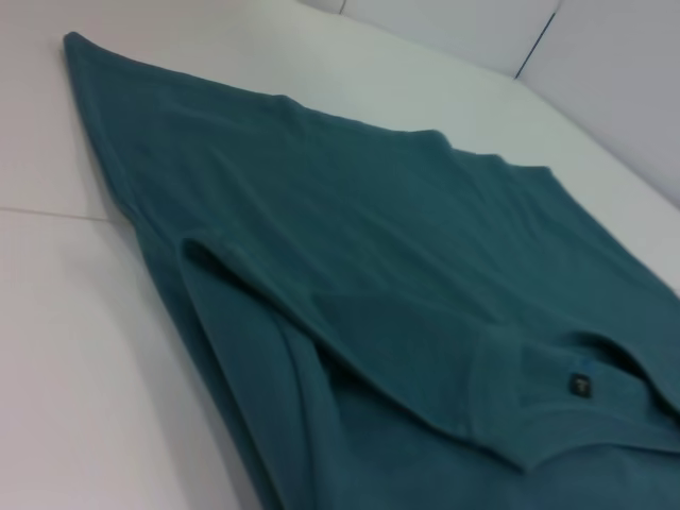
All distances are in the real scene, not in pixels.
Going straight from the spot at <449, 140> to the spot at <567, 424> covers 0.403m.
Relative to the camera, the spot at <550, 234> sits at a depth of 0.587m.
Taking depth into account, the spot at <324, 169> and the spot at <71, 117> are 0.178m apart.
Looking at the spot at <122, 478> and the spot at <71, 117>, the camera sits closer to the spot at <122, 478>.
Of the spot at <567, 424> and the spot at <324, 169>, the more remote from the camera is the spot at <324, 169>.
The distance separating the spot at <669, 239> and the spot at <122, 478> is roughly 0.722m.
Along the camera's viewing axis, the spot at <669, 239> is 0.766m out.
